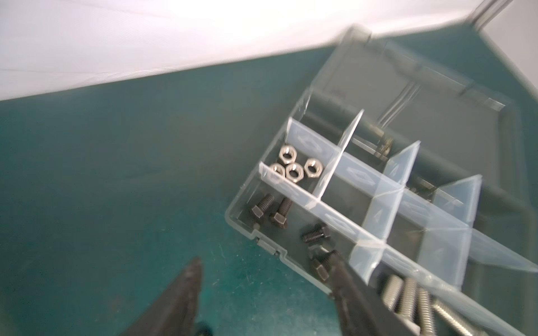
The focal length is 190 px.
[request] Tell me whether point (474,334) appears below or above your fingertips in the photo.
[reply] Point (474,334) appears below the fingertips in the photo.
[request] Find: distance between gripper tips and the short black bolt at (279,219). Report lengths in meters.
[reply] About 0.130 meters from the short black bolt at (279,219).
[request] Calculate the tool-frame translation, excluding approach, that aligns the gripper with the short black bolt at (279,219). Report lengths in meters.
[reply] To line the gripper up with the short black bolt at (279,219) in its own frame, it should move 0.017 meters to the right and 0.068 meters down.
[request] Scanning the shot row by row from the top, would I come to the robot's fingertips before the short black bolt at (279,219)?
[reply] No.
